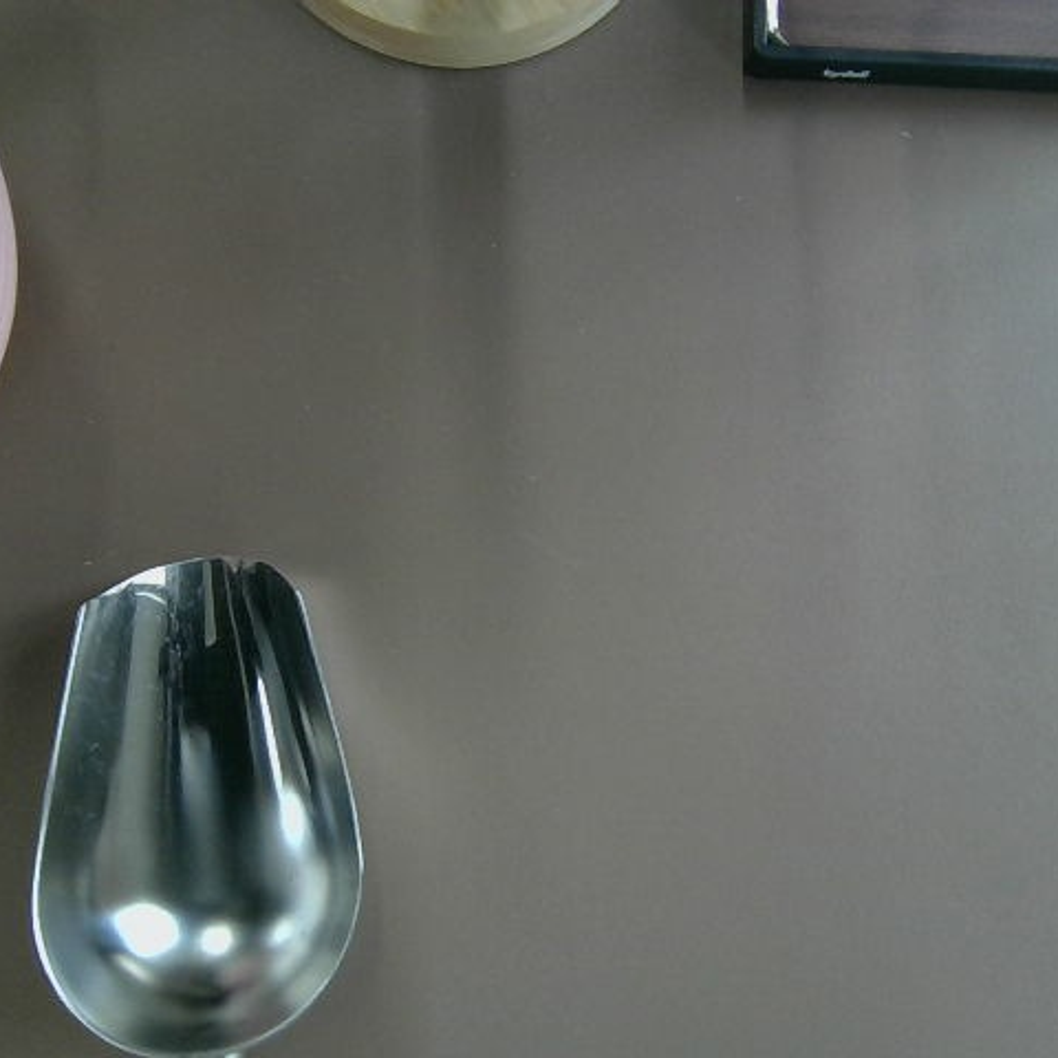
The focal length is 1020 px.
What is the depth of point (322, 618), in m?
0.342
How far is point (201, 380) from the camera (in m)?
0.340
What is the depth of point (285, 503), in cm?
34.1
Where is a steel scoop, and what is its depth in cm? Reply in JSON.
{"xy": [197, 871], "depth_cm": 31.8}
